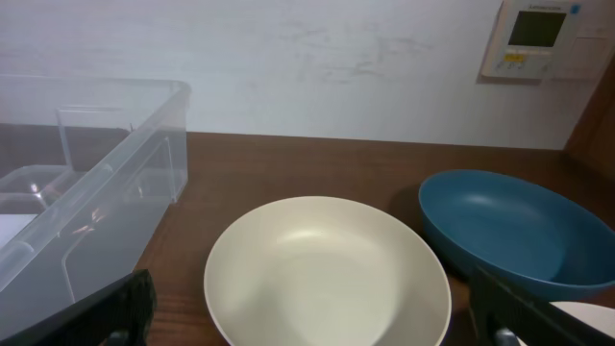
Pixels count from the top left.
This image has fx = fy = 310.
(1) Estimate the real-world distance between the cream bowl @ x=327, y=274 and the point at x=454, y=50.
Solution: My estimate is 0.456 m.
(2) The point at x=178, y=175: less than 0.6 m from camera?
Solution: Yes
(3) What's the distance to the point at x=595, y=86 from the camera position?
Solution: The camera is 0.575 m from the point at x=595, y=86.
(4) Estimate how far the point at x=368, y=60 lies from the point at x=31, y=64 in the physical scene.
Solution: Just about 0.604 m.
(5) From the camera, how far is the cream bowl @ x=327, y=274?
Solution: Close to 0.318 m.
